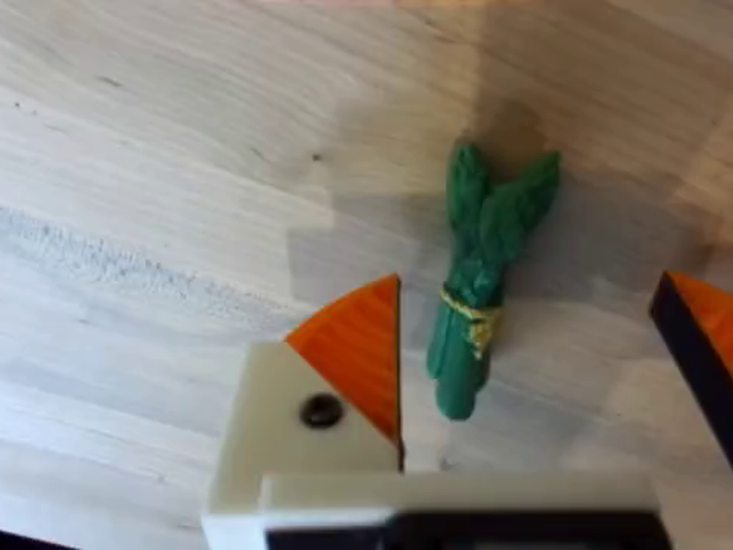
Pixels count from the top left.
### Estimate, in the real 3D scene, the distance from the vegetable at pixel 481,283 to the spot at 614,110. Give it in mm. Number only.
69

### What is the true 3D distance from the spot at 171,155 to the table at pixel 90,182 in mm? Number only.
34

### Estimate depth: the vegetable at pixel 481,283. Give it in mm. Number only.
183

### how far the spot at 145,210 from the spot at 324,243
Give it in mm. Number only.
66

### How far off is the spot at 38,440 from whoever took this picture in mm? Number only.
279

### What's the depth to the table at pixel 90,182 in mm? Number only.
205

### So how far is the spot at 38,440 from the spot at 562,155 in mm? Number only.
273

